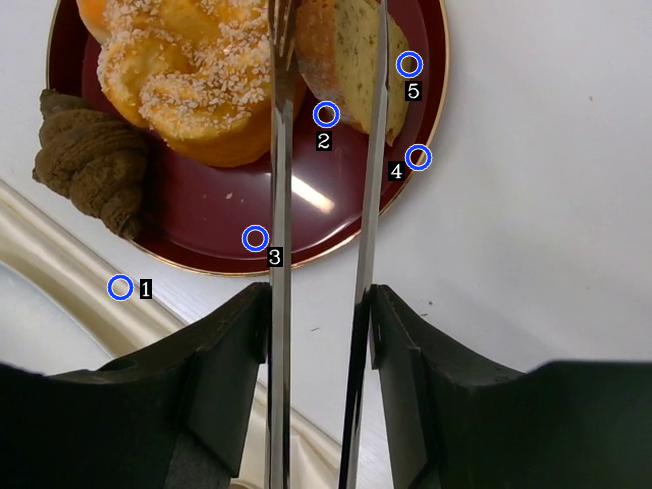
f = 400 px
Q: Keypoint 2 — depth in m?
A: Around 0.30 metres.
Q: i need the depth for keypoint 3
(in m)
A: Around 0.31 metres.
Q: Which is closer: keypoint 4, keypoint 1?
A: Keypoint 4.
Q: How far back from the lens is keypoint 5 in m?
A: Around 0.28 metres.
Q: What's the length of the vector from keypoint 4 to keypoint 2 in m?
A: Around 0.08 metres.
